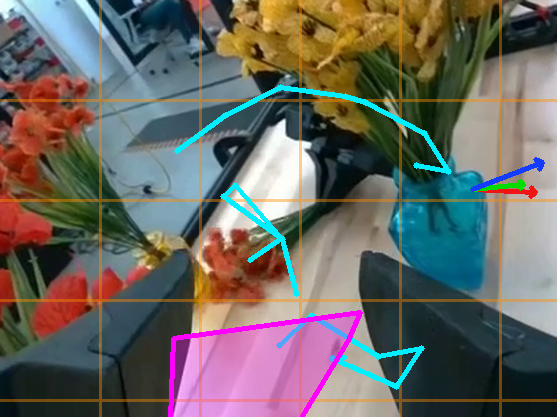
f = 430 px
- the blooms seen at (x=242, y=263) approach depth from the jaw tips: 14.1 inches
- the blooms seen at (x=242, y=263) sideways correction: left by 0.3 inches
